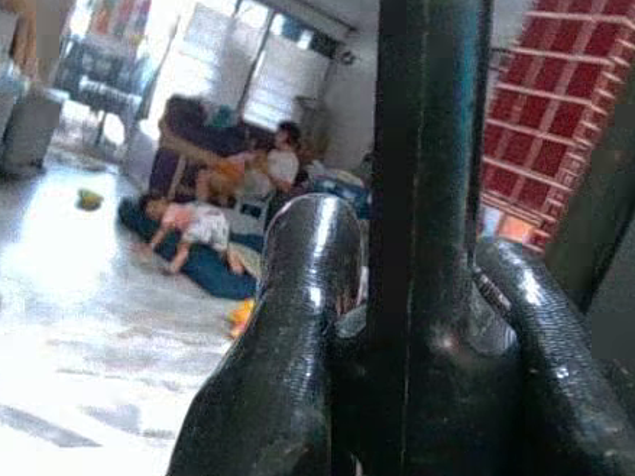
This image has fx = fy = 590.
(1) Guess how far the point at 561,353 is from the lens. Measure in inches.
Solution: about 2.4 in
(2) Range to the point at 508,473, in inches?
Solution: about 2.4 in
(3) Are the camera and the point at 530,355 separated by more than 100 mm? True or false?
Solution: false
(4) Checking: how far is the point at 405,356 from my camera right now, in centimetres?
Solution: about 6.1 cm
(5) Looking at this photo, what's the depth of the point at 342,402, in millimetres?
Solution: about 64 mm
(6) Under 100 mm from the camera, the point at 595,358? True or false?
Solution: true
